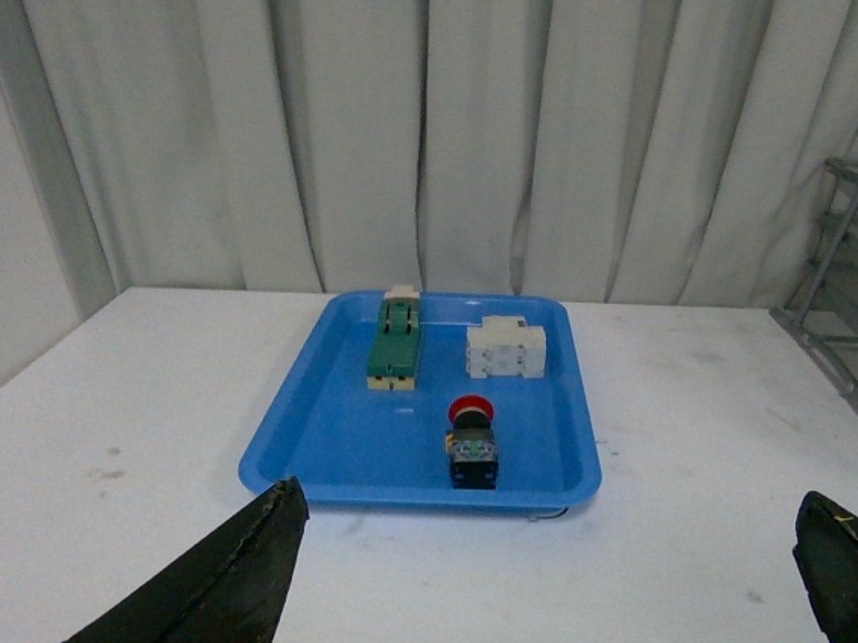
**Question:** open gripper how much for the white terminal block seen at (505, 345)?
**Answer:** 7.4 cm.

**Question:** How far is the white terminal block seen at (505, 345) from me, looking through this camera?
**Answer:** 57.8 cm.

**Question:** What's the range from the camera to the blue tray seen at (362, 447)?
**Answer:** 50.2 cm.

